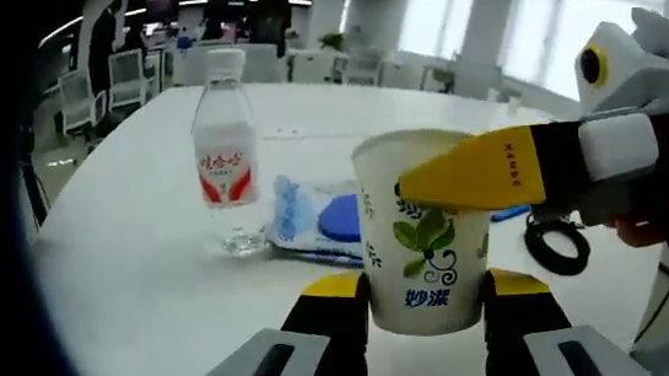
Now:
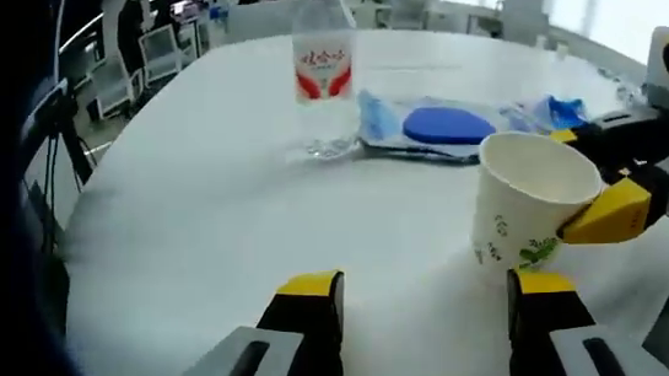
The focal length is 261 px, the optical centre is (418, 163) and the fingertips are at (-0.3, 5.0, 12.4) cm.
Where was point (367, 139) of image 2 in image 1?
[276, 240]
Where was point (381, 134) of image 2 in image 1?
[292, 232]
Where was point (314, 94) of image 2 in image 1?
[216, 198]
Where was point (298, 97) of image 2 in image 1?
[203, 199]
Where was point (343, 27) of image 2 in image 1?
[239, 125]
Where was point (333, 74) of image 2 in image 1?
[231, 179]
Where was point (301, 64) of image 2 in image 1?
[201, 167]
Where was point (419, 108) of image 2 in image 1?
[338, 197]
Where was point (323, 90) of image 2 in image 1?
[223, 195]
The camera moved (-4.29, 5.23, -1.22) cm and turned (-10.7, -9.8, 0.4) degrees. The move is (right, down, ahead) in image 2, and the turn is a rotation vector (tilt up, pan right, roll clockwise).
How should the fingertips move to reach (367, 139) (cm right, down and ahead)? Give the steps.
Match in image 1: (276, 240)
Lens distortion: too large to triangulate
Depth ≈ 25.0 cm
Right of the camera = (x - centre x) · depth / focal length = (367 - 418) · 25.0 / 261 = -4.9 cm
Down from the camera = (y - centre y) · depth / focal length = (139 - 163) · 25.0 / 261 = -2.3 cm
From the fingertips = (right, down, depth) - fingertips = (-4.9, -2.3, 25.0) - (-0.3, 5.0, 12.4) = (-4.6, -7.3, 12.6) cm
Between the fingers? no
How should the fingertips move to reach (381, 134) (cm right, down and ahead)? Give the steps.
Match in image 1: (292, 232)
Lens distortion: too large to triangulate
Depth ≈ 26.9 cm
Right of the camera = (x - centre x) · depth / focal length = (381 - 418) · 26.9 / 261 = -3.8 cm
Down from the camera = (y - centre y) · depth / focal length = (134 - 163) · 26.9 / 261 = -3.0 cm
From the fingertips = (right, down, depth) - fingertips = (-3.8, -3.0, 26.9) - (-0.3, 5.0, 12.4) = (-3.5, -8.0, 14.5) cm
Between the fingers? no
